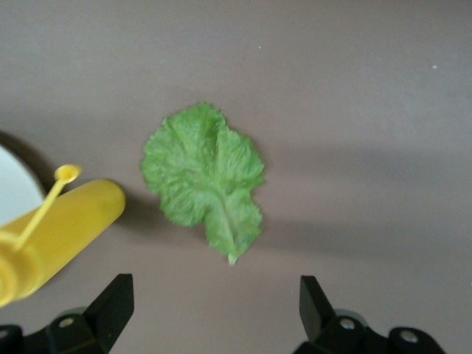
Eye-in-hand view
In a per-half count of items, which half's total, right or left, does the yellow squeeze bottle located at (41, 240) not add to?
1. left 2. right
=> 2
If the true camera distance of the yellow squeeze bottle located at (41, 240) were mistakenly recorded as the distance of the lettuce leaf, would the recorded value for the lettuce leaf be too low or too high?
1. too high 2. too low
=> 2
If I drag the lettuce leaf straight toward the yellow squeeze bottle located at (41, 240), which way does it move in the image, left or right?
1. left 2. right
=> 1
